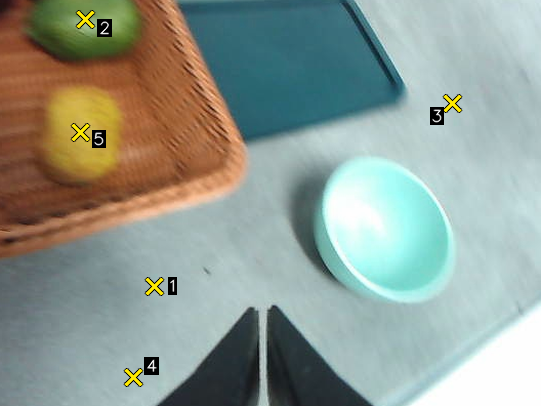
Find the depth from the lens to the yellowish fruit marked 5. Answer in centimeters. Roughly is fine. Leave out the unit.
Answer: 30
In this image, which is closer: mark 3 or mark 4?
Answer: mark 4
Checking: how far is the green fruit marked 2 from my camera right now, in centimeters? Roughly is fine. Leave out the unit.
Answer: 34
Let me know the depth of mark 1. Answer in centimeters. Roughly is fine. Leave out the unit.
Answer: 34
